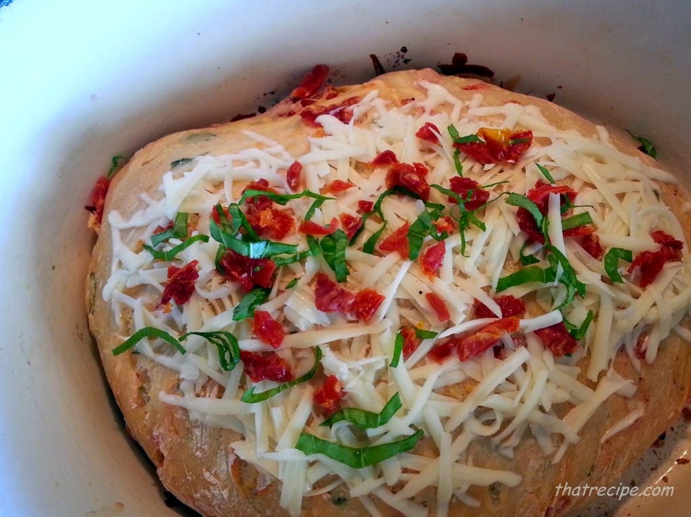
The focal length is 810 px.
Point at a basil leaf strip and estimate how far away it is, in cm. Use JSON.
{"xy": [355, 453], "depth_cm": 24.4}
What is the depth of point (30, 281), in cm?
29.1
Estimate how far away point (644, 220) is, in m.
0.27
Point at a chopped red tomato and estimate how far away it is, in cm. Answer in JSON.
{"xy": [496, 146], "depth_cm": 27.6}
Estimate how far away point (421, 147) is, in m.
0.28
